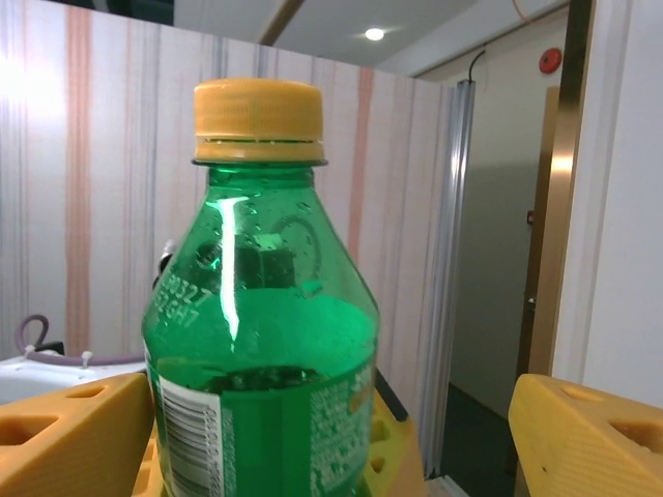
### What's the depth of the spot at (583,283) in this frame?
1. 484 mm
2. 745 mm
2

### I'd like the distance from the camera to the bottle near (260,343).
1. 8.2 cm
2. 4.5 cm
1

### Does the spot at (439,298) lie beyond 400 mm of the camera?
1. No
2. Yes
2

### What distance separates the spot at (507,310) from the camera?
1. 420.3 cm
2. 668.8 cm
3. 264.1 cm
3

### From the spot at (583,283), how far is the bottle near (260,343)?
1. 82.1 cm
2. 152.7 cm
1

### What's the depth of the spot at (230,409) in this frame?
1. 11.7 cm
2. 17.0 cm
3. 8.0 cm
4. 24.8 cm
3

